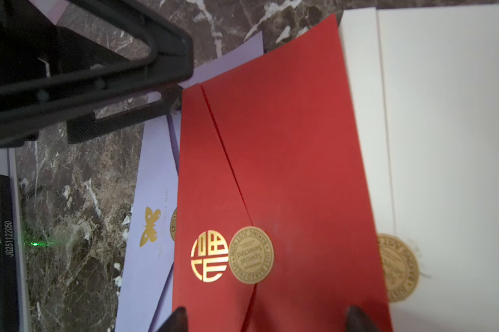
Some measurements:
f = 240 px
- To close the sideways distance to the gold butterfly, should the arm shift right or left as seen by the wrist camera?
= left
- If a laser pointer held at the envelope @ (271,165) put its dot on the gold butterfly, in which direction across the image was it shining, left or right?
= left
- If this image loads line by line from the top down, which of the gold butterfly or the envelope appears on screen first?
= the envelope
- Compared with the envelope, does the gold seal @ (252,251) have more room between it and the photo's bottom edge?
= no
